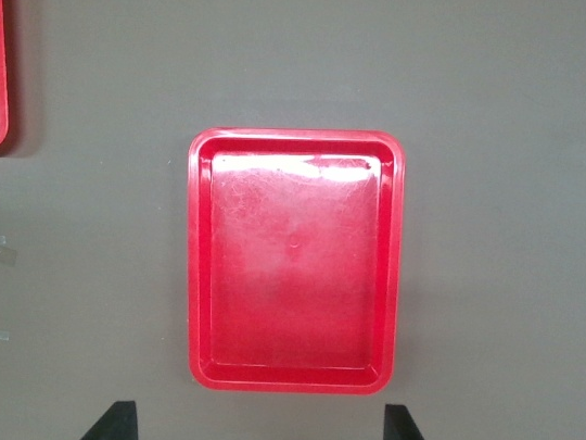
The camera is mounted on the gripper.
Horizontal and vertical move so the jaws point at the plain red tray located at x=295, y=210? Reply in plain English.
1.9 centimetres to the right and 8.0 centimetres up should do it.
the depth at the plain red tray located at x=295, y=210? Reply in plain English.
About 54.3 centimetres from the camera.
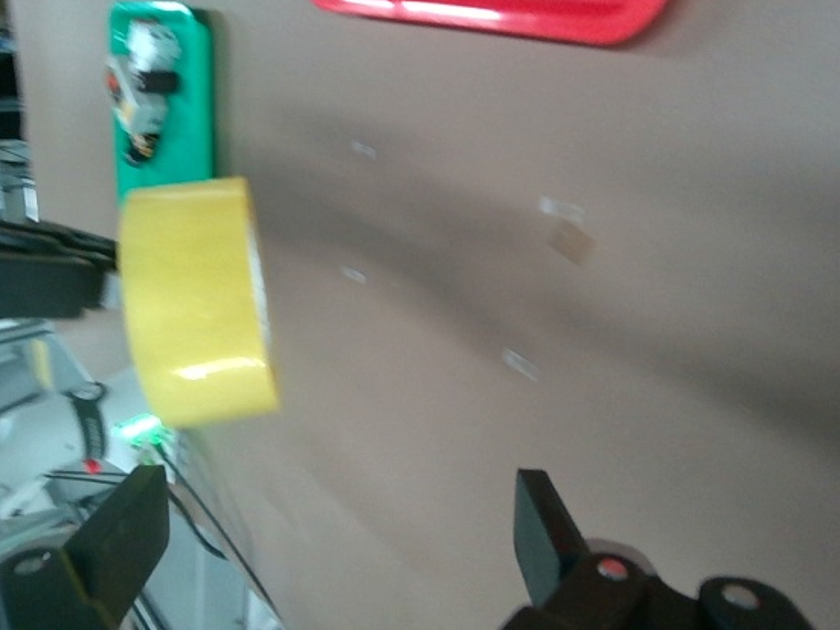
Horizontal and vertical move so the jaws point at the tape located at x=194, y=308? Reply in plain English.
8.5 centimetres to the left and 2.2 centimetres up should do it.
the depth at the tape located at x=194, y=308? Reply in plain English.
About 29.9 centimetres from the camera.
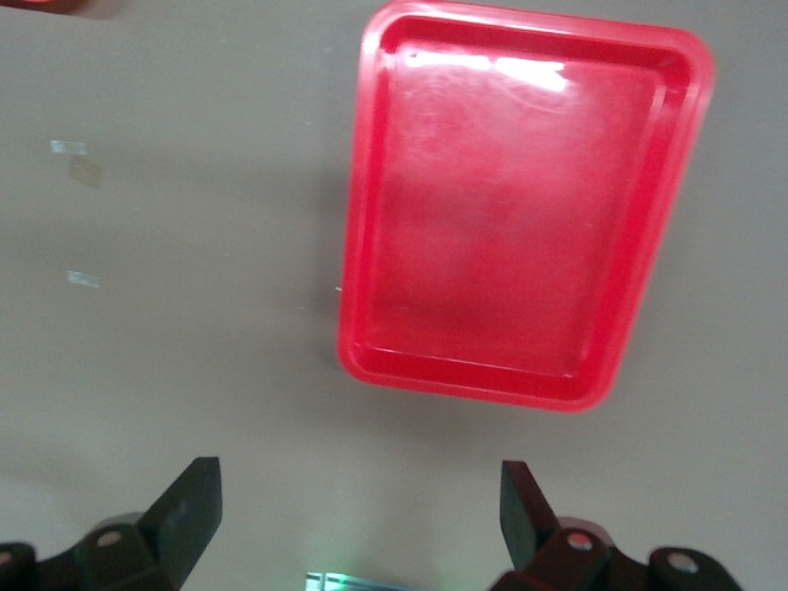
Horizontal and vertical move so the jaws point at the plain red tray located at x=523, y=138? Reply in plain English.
12.1 centimetres to the right and 16.6 centimetres up should do it.
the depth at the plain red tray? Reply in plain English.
About 40.2 centimetres from the camera.
